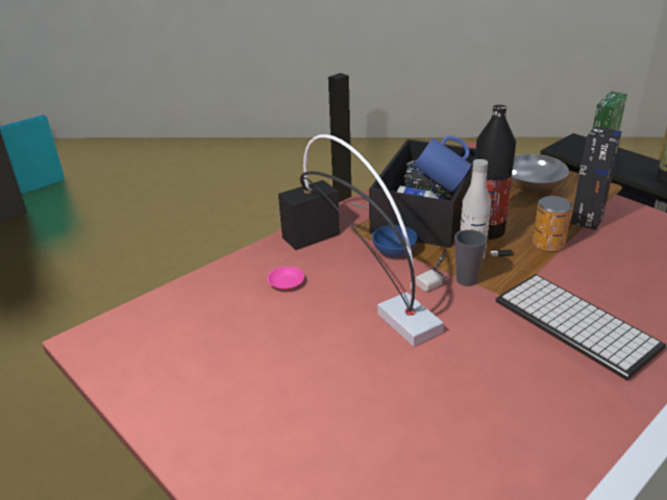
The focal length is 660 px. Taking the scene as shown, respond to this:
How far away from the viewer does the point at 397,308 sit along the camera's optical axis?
129.0 cm

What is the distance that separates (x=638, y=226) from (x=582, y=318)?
441 millimetres

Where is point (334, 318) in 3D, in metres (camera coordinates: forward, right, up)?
(1.319, 0.001, -0.136)

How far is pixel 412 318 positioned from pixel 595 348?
0.342 metres

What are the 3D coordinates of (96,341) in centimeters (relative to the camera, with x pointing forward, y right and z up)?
(129.0, -45.3, -17.5)

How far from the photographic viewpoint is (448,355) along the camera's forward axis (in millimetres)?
1213

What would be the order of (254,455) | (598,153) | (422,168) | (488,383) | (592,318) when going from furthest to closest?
1. (422,168)
2. (598,153)
3. (592,318)
4. (488,383)
5. (254,455)

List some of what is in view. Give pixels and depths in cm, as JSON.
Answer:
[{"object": "box", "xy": [595, 177], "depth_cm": 149.3}, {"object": "bottle", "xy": [476, 201], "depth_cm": 138.7}, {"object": "bowl", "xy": [538, 172], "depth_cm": 179.9}]

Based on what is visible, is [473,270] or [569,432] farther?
[473,270]

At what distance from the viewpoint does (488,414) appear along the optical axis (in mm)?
1090

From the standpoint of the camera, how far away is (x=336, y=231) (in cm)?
156.8

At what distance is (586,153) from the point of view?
1478mm

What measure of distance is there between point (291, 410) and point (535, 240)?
71.9cm

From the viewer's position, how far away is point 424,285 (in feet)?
4.497

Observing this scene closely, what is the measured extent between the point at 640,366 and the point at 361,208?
78.1 centimetres

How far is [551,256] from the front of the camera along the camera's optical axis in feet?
4.822

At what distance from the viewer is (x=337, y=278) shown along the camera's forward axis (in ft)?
4.697

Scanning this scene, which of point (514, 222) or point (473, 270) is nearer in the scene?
point (473, 270)
